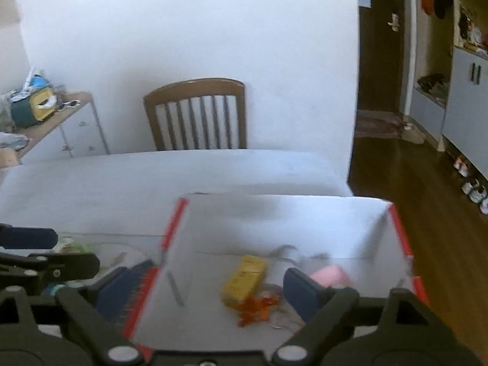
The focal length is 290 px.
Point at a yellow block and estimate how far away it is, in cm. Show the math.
Position in the image: (248, 276)
Edges: (233, 274), (256, 289)
Size in the image = √((256 − 233)² + (289 − 274)²) = 27 px
Actual size ≈ 3.4 cm
Distance = focal length × actual size / size in the image = 290 × 3.4 / 27 = 36.5 cm
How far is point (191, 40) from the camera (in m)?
1.082
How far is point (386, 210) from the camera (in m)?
0.317
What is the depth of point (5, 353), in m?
0.047
